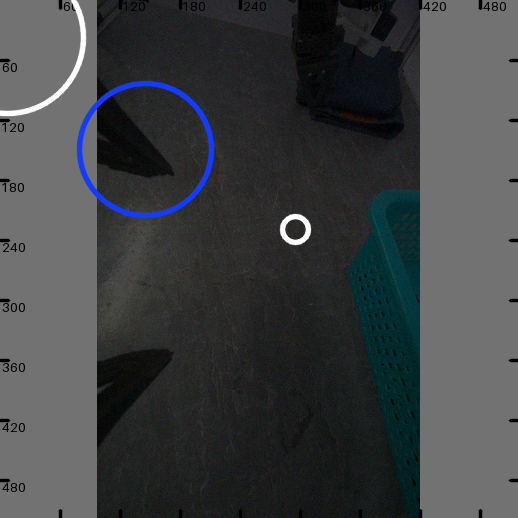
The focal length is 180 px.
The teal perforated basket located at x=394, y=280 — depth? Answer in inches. Its depth is about 5.0 inches.
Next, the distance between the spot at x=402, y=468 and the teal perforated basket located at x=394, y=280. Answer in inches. My estimate is 6.8 inches.
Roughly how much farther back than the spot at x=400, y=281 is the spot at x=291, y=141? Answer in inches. 7.9 inches.
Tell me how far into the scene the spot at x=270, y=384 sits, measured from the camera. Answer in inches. Roughly 7.2 inches.
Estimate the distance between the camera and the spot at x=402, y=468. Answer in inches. About 6.2 inches from the camera.
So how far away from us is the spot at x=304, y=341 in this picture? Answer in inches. Maybe 8.0 inches.
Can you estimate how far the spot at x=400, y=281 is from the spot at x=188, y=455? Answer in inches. Roughly 8.5 inches.
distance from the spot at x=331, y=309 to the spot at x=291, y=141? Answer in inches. The distance is about 11.7 inches.
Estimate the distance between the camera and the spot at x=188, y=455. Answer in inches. Its depth is about 6.1 inches.
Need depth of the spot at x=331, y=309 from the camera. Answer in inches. Approximately 8.7 inches.
